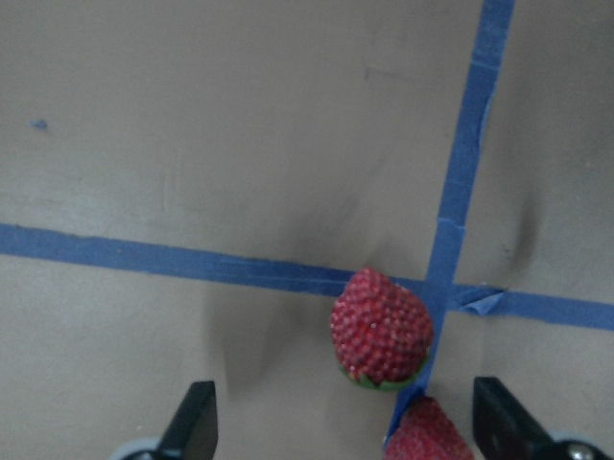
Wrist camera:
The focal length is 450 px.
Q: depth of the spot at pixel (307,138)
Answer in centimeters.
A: 14.0 centimeters.
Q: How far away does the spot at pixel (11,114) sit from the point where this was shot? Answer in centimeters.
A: 13.2 centimeters.
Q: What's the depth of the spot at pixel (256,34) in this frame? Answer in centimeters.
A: 13.3 centimeters.
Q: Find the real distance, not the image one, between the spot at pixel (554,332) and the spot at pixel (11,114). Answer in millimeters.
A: 193 millimeters.
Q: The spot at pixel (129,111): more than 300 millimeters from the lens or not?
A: No.
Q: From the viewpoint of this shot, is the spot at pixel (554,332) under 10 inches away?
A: Yes.
